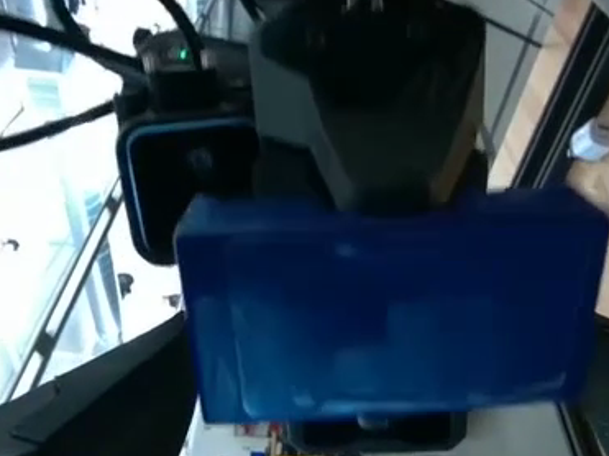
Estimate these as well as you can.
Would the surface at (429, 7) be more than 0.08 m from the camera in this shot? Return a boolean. true
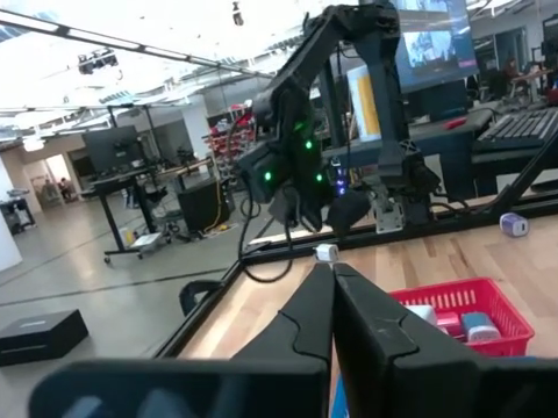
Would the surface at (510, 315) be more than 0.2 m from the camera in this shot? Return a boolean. true
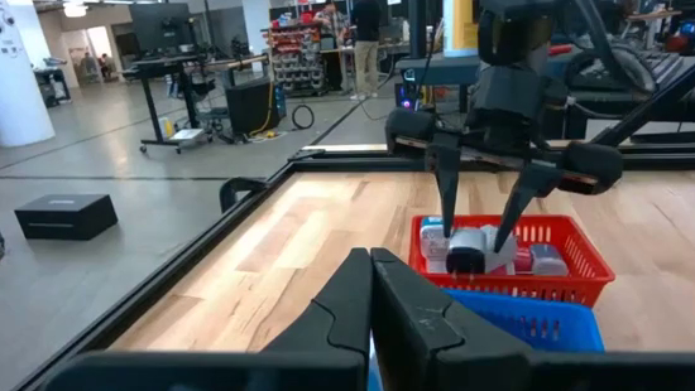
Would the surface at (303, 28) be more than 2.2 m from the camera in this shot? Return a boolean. true
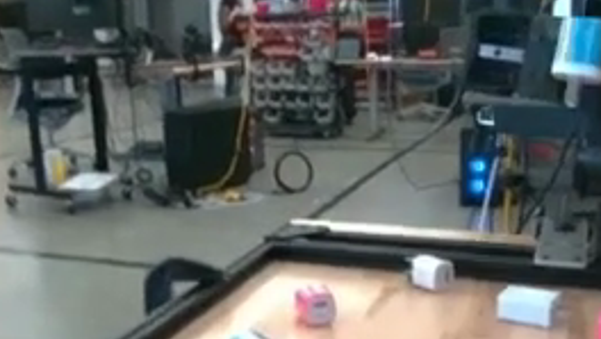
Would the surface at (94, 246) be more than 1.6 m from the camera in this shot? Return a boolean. true
